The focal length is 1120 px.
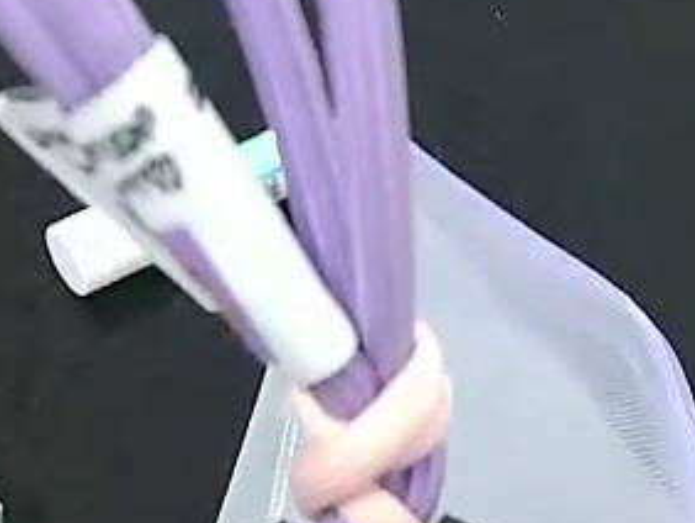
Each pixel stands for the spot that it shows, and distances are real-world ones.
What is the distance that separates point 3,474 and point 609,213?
0.196 metres

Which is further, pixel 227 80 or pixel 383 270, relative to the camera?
pixel 227 80

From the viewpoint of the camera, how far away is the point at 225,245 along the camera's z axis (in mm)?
96

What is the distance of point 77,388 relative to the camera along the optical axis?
29.4 centimetres

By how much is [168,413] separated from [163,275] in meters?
0.040

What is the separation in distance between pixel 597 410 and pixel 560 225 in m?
0.064

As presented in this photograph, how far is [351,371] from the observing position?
0.352 feet

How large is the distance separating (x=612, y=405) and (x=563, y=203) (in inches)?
2.77

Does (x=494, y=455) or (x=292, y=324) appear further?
(x=494, y=455)

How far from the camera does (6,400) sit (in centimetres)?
28.9

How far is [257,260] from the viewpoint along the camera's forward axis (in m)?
0.098

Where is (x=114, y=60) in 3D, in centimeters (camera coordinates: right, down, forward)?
(-1.8, -1.5, 8.9)

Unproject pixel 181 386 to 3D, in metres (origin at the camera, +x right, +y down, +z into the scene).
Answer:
(-0.044, 0.033, 0.299)

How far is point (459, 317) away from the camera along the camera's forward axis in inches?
12.20

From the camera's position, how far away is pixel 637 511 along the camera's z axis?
0.299 metres

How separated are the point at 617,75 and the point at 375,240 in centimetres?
29.7

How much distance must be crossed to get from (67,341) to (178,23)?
110 millimetres

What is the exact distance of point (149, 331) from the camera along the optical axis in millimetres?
305

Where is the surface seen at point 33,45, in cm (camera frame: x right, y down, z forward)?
(-2.4, -1.6, 8.9)

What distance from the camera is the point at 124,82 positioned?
0.291 feet

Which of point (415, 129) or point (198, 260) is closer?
point (198, 260)
